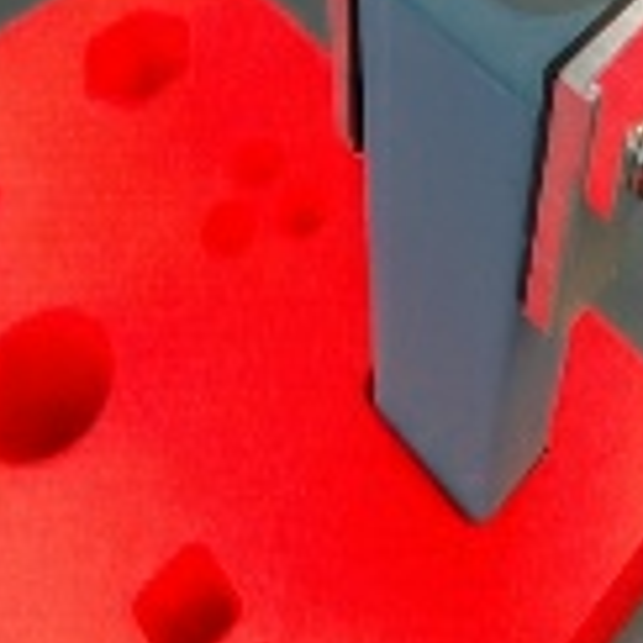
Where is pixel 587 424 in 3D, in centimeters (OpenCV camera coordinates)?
(6.4, 1.8, 19.2)

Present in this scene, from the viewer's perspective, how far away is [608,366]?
0.653ft

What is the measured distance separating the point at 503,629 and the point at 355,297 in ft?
0.252

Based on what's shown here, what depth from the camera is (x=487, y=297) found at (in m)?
0.138

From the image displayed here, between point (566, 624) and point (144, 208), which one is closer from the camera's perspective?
point (566, 624)

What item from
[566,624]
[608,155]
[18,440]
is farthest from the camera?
[18,440]

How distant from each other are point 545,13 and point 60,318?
221mm

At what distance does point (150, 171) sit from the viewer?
0.247 meters

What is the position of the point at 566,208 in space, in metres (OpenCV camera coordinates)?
(0.035, -0.012, 0.116)

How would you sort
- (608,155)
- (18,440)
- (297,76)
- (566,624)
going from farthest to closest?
(297,76) > (18,440) > (566,624) > (608,155)

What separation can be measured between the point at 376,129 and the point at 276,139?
109 mm

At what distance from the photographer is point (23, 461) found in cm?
23.8

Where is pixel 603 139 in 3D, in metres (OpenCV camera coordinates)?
(0.038, -0.019, 0.109)

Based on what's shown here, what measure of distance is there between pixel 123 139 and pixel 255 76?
4.3 centimetres

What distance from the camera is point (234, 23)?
0.911ft

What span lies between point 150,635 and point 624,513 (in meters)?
0.108

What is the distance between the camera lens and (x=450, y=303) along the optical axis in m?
0.148

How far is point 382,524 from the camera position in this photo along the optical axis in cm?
18.6

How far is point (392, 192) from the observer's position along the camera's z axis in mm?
147

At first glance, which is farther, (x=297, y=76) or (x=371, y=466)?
(x=297, y=76)

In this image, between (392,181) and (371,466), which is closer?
(392,181)

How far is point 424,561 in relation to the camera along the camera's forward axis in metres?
0.181

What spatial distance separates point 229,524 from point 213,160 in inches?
3.56
